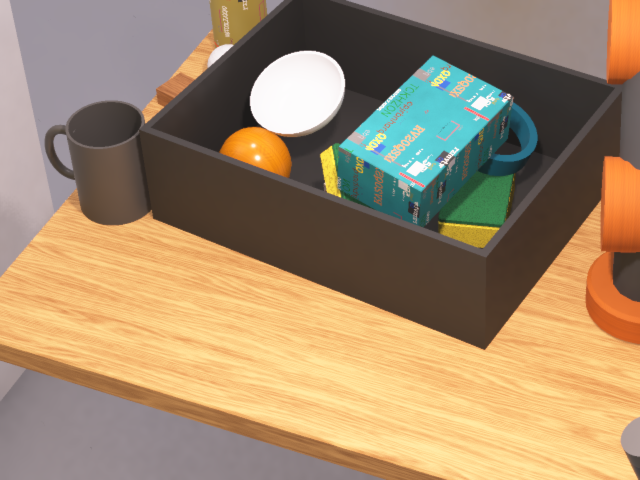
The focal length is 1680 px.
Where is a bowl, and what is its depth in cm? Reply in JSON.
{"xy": [298, 94], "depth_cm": 181.3}
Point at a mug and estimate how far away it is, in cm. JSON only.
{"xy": [105, 169], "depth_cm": 173.3}
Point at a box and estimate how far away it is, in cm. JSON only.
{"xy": [424, 142], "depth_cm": 163.1}
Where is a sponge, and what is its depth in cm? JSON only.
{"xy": [478, 209], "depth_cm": 170.9}
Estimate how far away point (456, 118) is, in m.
1.65
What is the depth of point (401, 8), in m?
3.21
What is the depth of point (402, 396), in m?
1.57
